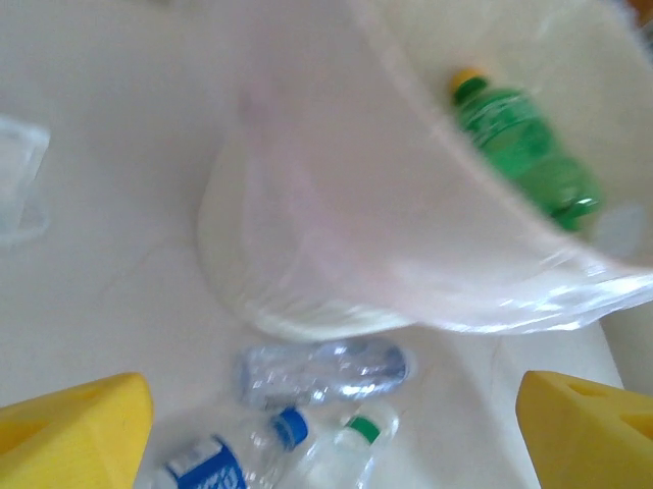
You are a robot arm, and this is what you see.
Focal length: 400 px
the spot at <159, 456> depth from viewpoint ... 30.7 centimetres
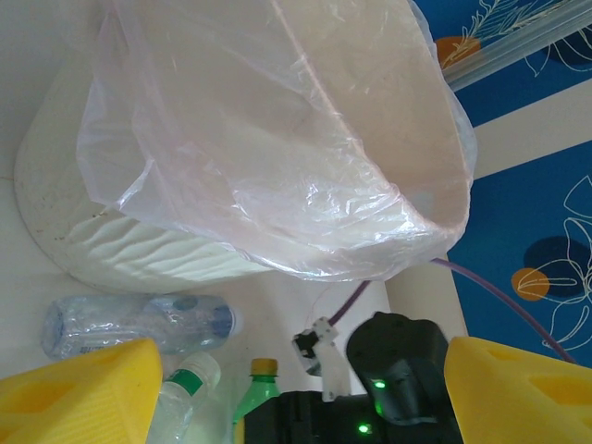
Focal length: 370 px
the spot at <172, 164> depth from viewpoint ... 14.6 centimetres
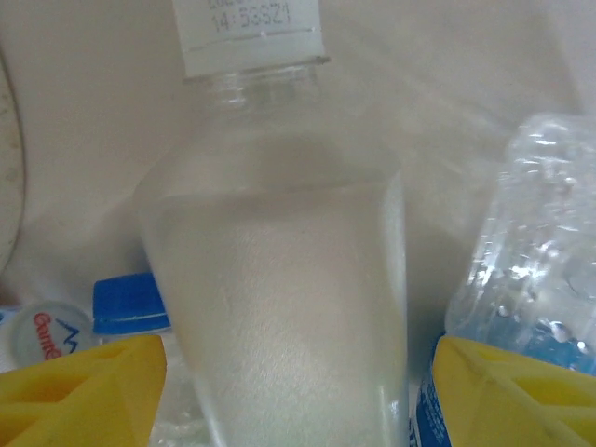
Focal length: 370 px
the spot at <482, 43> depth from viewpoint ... 9.9 centimetres
